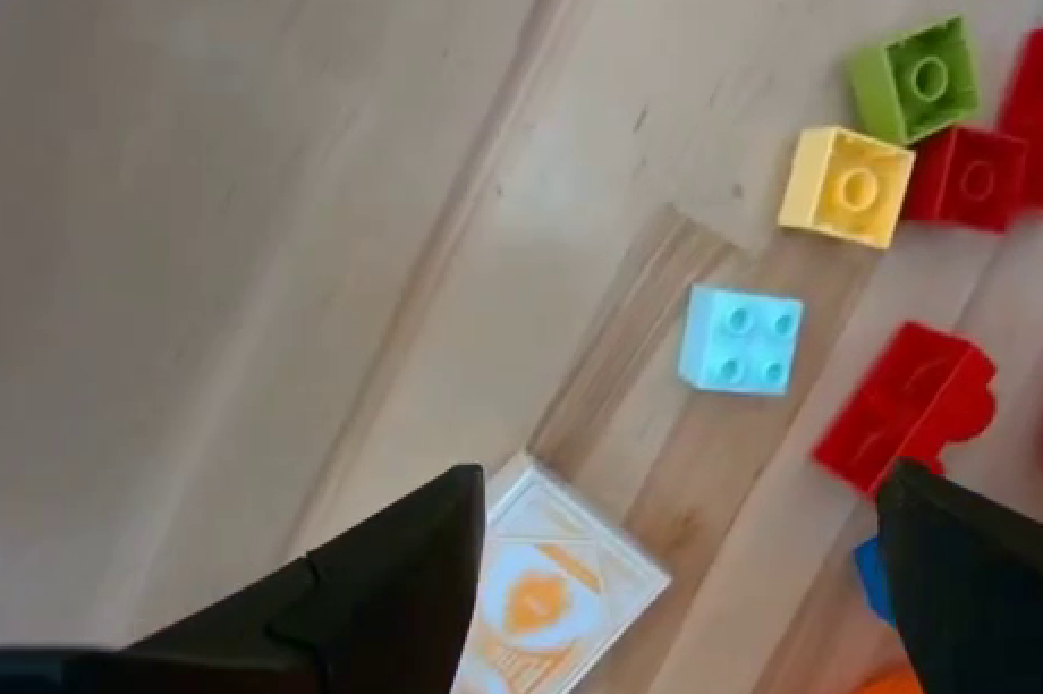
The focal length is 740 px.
(1) If a robot sorting these two by position mixed up its rule and ordered them right-to-left instead of left-to-right, which comes first, the light-blue block at x=744, y=325 or the green block at x=914, y=80?
Solution: the green block
(2) In a top-to-bottom list of what's in the photo, would the yellow studded block at x=849, y=166 be placed ahead of the light-blue block at x=744, y=325?
Solution: yes
(3) If the image is rotated 180 degrees, which side of the light-blue block at x=744, y=325 does the green block at x=914, y=80 end up on: right or left?
Solution: left
